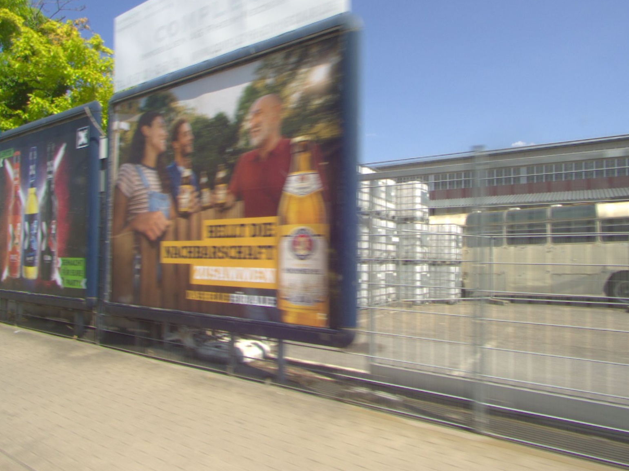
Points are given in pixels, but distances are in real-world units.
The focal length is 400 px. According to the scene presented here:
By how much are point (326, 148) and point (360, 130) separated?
0.35 meters

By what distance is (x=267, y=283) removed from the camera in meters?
3.94

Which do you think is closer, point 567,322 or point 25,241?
point 25,241

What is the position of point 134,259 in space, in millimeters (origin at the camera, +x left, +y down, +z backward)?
(2272, 293, -5131)

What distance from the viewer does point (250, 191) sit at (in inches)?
162

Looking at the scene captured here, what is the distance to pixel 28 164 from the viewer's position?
6867 mm

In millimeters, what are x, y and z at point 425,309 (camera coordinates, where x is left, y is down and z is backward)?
(-2833, 1827, -10154)

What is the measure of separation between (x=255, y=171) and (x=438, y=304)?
891 centimetres

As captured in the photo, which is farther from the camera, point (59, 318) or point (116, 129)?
point (59, 318)

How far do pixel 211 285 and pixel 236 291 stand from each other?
1.29 feet

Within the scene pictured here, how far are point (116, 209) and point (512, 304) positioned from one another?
11.3 m

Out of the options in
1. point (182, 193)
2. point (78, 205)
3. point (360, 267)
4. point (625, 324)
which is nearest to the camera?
point (360, 267)

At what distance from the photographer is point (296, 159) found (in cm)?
377

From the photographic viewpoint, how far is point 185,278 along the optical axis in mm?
4549

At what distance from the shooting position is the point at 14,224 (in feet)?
23.1

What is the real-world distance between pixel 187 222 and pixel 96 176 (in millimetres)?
2003

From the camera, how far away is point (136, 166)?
204 inches

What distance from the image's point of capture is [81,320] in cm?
599

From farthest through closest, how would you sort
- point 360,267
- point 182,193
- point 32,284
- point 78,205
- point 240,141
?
1. point 32,284
2. point 78,205
3. point 182,193
4. point 240,141
5. point 360,267

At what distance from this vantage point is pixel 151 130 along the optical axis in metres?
5.04

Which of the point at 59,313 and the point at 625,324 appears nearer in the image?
the point at 59,313

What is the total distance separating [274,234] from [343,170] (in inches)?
36.9

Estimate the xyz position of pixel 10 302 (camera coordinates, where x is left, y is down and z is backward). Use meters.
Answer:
(5.50, 1.17, -7.42)
